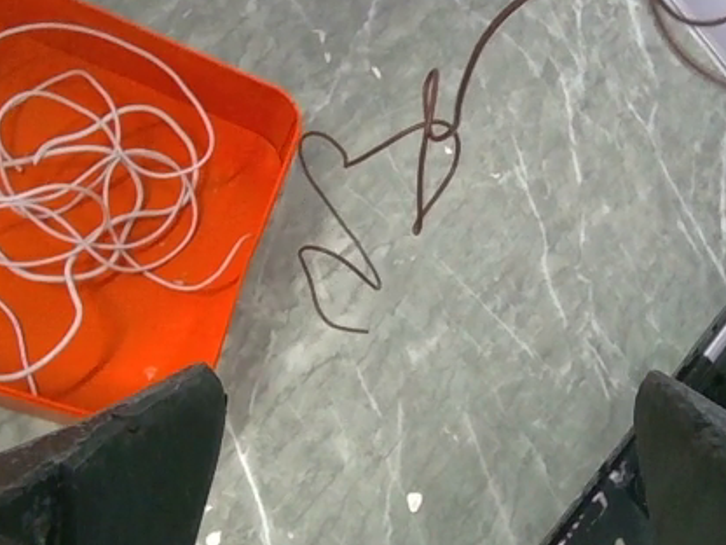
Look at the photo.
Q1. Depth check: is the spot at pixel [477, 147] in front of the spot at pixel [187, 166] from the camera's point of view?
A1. No.

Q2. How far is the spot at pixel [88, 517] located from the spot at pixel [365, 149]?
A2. approx 38.4 centimeters

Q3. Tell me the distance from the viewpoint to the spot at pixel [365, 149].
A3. About 46.5 centimeters from the camera.

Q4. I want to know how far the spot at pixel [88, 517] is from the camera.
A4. Estimated at 9.8 centimeters.

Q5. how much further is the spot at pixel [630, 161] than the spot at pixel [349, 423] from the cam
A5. The spot at pixel [630, 161] is 11.3 centimeters farther back.

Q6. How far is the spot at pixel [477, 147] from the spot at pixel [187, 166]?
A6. roughly 18.3 centimeters

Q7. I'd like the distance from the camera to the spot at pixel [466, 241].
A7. It's roughly 46.7 centimeters from the lens.

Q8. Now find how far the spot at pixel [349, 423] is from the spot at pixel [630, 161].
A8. 28.1 centimeters or so.

